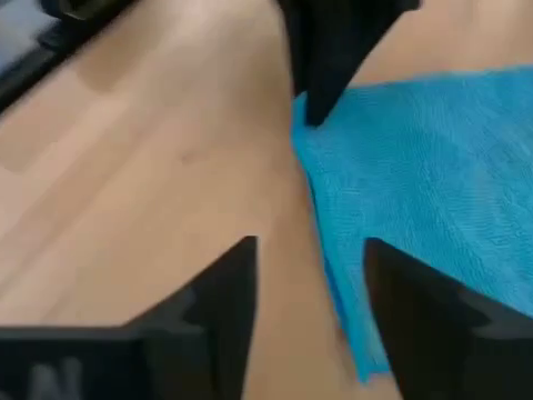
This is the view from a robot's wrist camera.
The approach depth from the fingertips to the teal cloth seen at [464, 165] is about 95 millimeters.
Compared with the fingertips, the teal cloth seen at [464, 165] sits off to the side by 95 millimeters to the right.
